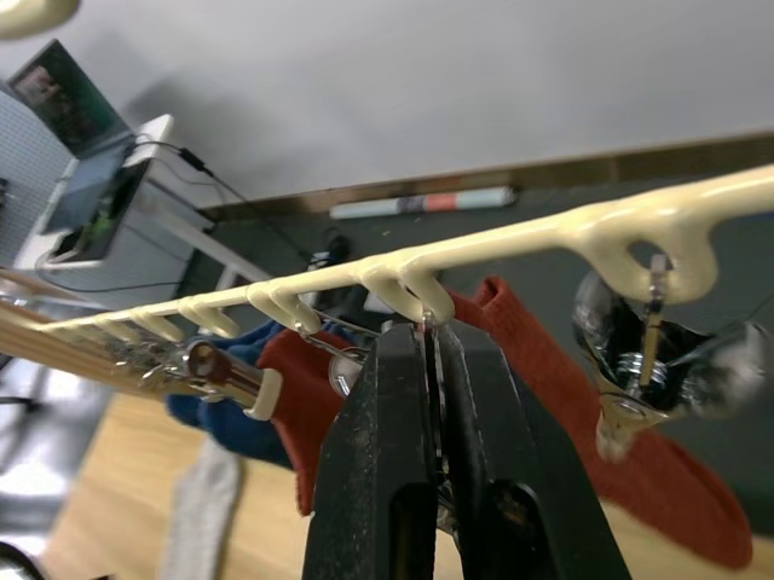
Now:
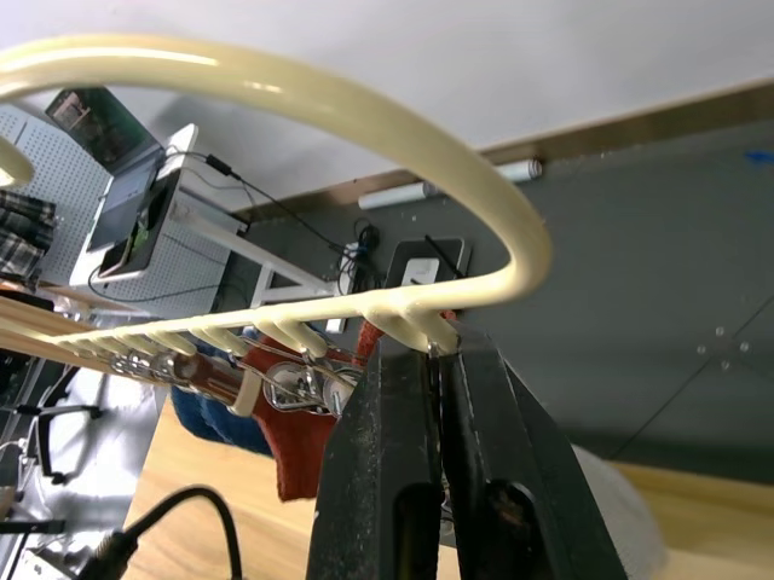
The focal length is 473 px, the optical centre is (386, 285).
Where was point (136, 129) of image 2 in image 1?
[106, 113]
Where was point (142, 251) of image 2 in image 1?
[100, 240]
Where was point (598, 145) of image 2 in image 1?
[570, 180]
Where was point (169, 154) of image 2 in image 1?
[140, 142]
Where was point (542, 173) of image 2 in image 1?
[515, 201]
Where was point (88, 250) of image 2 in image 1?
[39, 233]
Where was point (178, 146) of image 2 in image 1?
[150, 135]
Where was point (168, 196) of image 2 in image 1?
[134, 185]
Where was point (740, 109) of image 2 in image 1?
[704, 160]
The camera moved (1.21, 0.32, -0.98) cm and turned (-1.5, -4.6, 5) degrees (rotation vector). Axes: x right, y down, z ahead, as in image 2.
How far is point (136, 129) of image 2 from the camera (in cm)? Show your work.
In image 1: (106, 113)
Lens distortion: small
Corrected for the turn = (106, 113) rotated by (1.5, 4.6, -5) degrees = (139, 129)
Shift in x = 139 - 136 = 3 px, too small to triangulate
Estimated depth ≈ 119.7 cm
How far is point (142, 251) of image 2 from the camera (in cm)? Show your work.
In image 1: (100, 240)
Lens distortion: small
Corrected for the turn = (100, 240) rotated by (1.5, 4.6, -5) degrees = (146, 252)
Shift in x = 146 - 142 = 4 px, too small to triangulate
Estimated depth ≈ 102.4 cm
